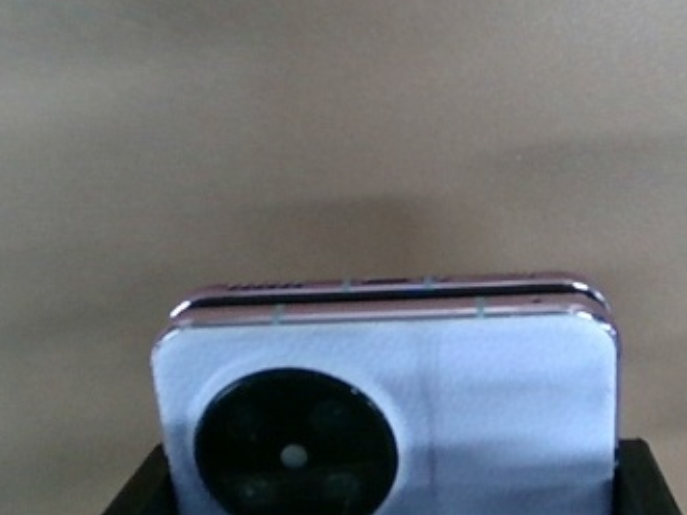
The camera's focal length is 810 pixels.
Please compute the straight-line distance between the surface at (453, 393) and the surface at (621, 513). ~3.8 centimeters
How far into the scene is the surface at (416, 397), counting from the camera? ~12.7 centimeters
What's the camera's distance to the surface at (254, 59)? ~19.8 centimeters
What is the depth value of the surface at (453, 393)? ~12.6 centimeters
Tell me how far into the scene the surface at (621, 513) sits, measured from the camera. ~13.5 centimeters
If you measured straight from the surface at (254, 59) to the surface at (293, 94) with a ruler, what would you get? ~1.3 centimeters
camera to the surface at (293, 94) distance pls ~20.0 centimeters
